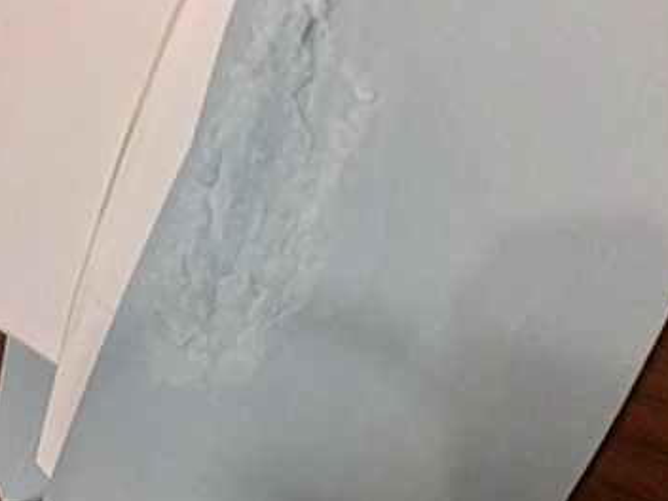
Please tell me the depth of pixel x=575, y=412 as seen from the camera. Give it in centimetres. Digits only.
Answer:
8.7
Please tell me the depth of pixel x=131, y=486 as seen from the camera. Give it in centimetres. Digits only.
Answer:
12.9
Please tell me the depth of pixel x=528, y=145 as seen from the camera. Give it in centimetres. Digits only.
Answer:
9.6
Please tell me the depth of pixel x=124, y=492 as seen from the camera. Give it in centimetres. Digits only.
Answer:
13.0
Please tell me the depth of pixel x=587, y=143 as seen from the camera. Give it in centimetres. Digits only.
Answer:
9.2
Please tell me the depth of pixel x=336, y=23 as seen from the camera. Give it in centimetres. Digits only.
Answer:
11.6
